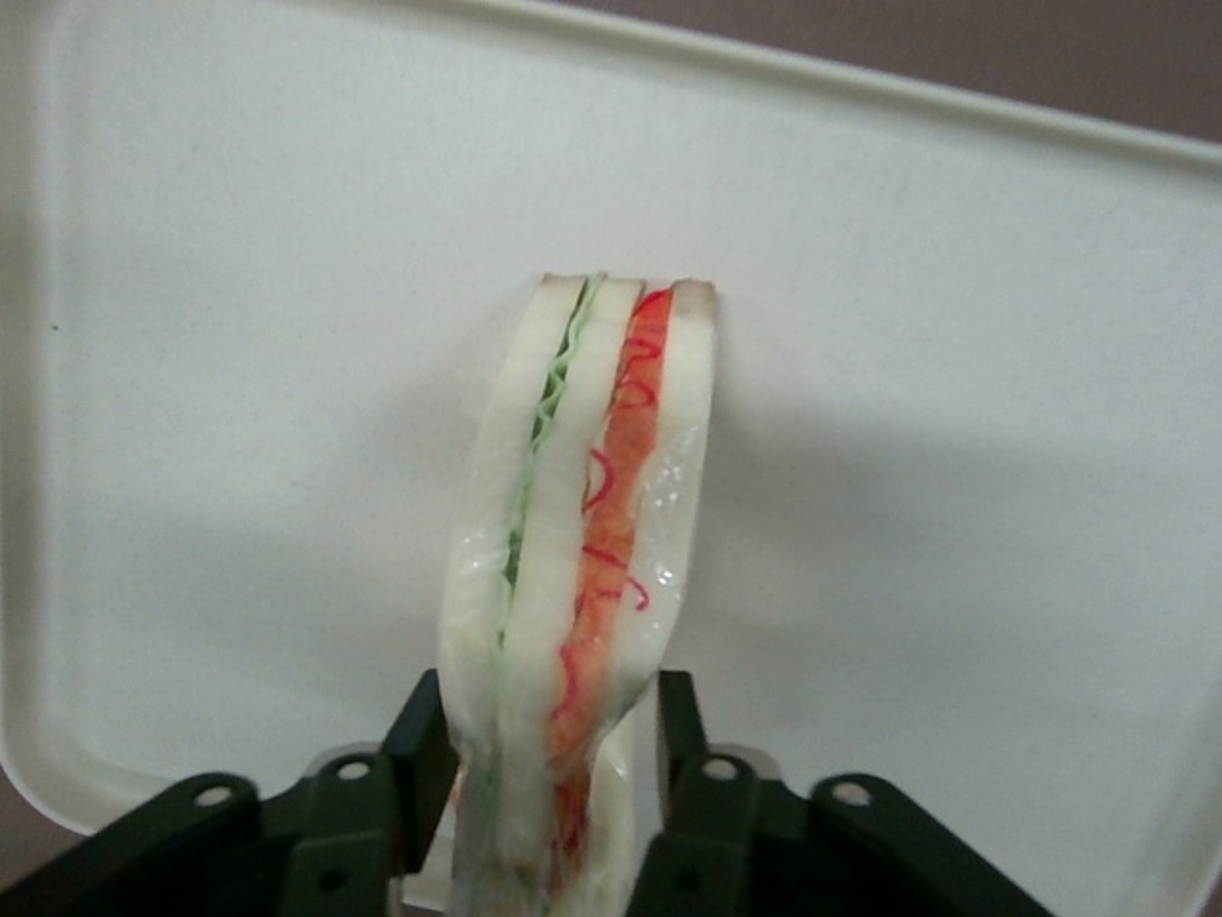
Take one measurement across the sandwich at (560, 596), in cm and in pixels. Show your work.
Actual span ≈ 4.5 cm
Endpoints: (445, 577), (679, 616)
Span in pixels = sqrt((679 - 445)^2 + (616 - 577)^2) = 237 px
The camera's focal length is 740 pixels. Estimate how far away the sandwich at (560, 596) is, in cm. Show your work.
Depth = focal length * actual span / span in pixels = 740 * 4.5 / 237 = 14.1 cm
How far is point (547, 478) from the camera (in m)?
0.14
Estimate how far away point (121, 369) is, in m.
0.21
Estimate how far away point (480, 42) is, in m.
0.19
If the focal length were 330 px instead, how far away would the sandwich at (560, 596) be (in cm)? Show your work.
Depth = focal length * actual span / span in pixels = 330 * 4.5 / 237 = 6.3 cm
